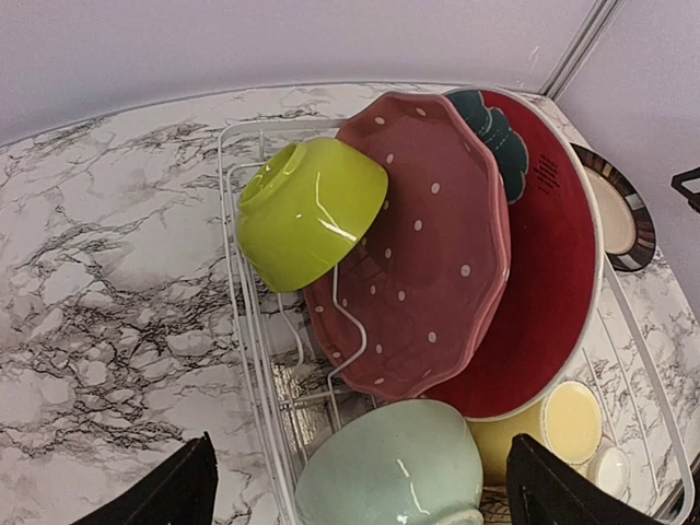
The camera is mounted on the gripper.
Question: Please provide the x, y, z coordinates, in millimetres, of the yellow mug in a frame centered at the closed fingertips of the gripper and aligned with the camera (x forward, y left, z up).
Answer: (89, -122, -36)

